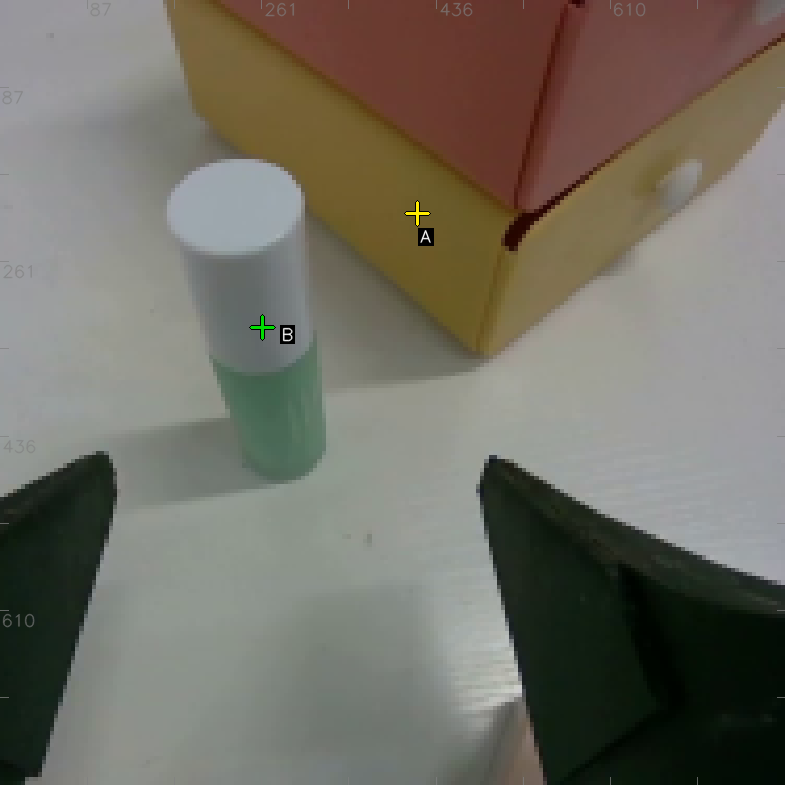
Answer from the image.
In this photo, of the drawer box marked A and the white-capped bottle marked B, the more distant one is the drawer box.
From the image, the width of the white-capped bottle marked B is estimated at 0.027 metres.
